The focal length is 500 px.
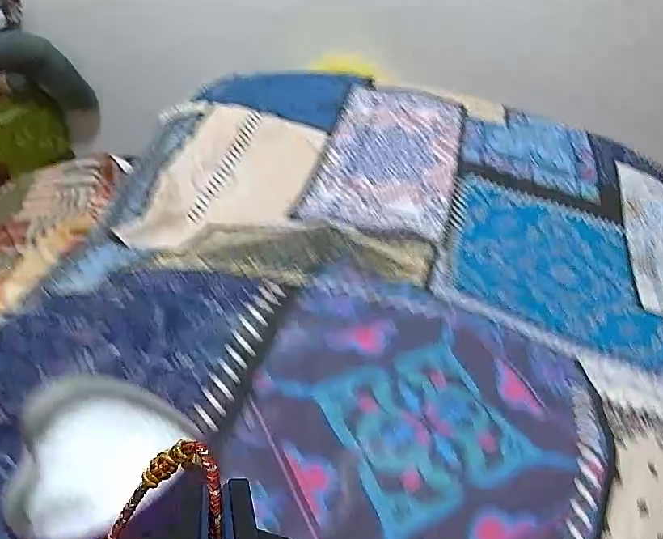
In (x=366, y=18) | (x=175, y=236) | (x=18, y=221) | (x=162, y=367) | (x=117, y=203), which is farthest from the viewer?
(x=366, y=18)

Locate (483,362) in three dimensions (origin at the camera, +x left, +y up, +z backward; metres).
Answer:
(-0.089, -0.048, -0.275)

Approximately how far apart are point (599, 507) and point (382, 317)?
0.534 feet

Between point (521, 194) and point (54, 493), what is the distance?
57.2cm

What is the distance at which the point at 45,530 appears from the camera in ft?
0.51

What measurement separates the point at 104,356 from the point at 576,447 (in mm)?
266

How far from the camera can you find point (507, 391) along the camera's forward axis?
0.842 ft

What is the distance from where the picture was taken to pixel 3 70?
1241mm

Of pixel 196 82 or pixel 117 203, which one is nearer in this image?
pixel 117 203

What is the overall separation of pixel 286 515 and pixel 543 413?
0.479 ft

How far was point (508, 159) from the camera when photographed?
0.62 meters

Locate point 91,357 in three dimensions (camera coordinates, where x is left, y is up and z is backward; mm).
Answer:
(140, -49, -265)

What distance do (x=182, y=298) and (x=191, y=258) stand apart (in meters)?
0.11

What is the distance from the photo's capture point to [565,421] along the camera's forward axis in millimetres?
240

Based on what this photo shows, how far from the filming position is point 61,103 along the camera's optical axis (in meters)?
1.49

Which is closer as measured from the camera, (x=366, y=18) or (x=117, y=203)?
(x=117, y=203)

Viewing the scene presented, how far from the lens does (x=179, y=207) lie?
0.54 meters

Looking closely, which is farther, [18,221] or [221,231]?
[18,221]

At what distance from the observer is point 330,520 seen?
0.20 metres

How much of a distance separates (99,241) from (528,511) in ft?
1.40

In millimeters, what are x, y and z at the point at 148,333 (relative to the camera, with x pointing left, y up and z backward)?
(109, -37, -282)

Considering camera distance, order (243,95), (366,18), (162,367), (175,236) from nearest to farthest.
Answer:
1. (162,367)
2. (175,236)
3. (243,95)
4. (366,18)

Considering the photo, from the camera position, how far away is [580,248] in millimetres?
526
